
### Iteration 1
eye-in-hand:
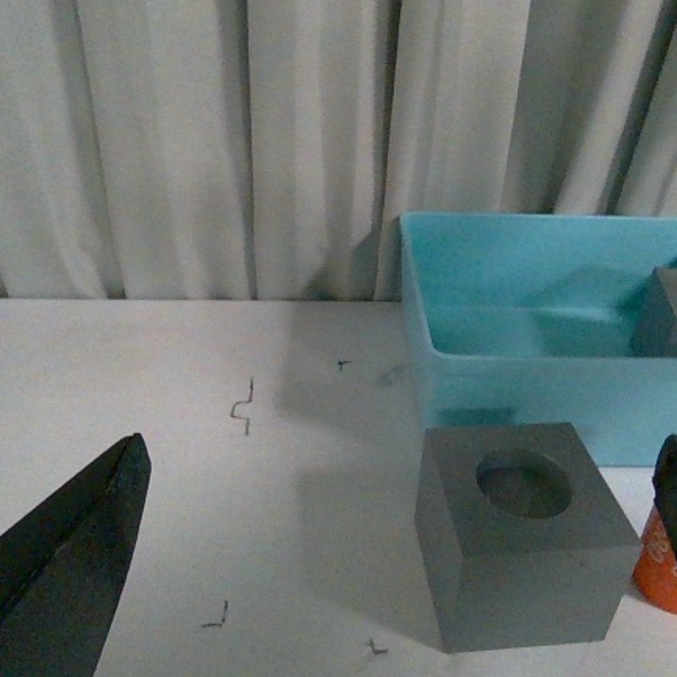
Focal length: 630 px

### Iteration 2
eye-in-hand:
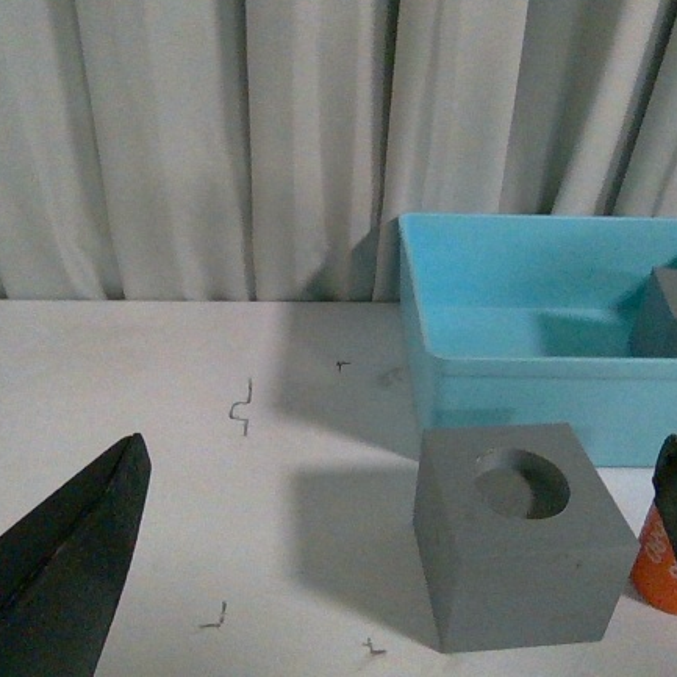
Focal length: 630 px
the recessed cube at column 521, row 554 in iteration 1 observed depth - 28.9 centimeters
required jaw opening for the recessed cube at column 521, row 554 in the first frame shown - 11.8 centimeters
